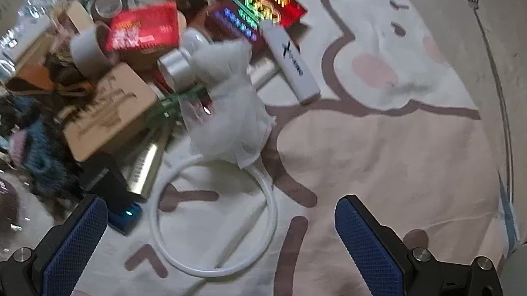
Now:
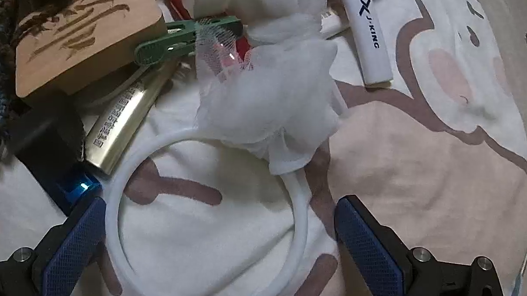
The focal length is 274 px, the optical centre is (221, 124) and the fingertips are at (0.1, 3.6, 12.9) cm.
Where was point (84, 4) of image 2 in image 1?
[104, 97]
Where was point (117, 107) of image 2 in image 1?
[142, 156]
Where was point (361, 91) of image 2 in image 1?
[297, 107]
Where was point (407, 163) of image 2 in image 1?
[342, 143]
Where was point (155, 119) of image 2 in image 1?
[167, 159]
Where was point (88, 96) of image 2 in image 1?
[123, 153]
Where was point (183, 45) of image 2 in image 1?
[173, 111]
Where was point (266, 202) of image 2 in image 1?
[247, 191]
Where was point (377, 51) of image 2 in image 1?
[302, 77]
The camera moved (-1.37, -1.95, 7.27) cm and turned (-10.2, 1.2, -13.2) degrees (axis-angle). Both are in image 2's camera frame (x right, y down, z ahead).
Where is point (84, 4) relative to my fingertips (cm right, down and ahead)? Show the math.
In image 1: (104, 97)
Lens distortion: too large to triangulate
Estimated depth ≈ 11.5 cm
Right of the camera ≈ -6.9 cm
Down from the camera ≈ -6.0 cm
From the fingertips = (right, down, depth) - fingertips = (-6.9, -6.0, 11.5) - (0.1, 3.6, 12.9) = (-7.0, -9.6, -1.4) cm
Would closing now pinch that exact spot? no
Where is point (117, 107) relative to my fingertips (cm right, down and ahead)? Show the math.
In image 1: (142, 156)
Lens distortion: too large to triangulate
Estimated depth ≈ 11.6 cm
Right of the camera ≈ -4.6 cm
Down from the camera ≈ -0.8 cm
From the fingertips = (right, down, depth) - fingertips = (-4.6, -0.8, 11.6) - (0.1, 3.6, 12.9) = (-4.7, -4.4, -1.3) cm
Would closing now pinch that exact spot? no
